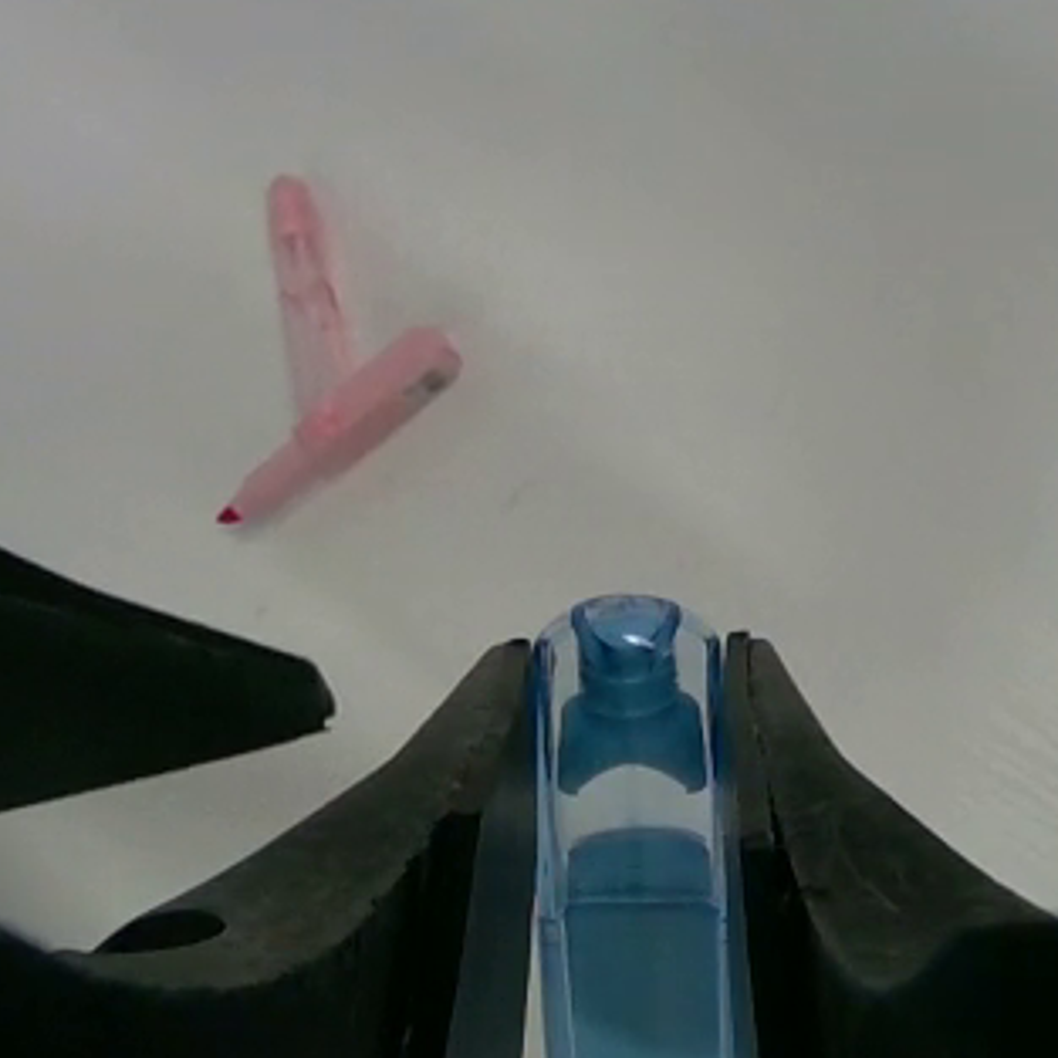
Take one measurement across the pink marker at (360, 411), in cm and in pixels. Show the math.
Real span ≈ 8.3 cm
Edges: (226, 523), (447, 339)
Span in the image = √((447 − 226)² + (523 − 339)²) = 288 px
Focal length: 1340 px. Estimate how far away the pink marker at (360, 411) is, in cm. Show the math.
Depth = focal length × real span / span in the image = 1340 × 8.3 / 288 = 38.6 cm
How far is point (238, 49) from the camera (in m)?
0.41
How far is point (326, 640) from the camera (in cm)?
37.1
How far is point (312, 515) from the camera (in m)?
0.38
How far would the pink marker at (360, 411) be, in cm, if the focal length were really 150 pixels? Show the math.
Depth = focal length × real span / span in the image = 150 × 8.3 / 288 = 4.3 cm
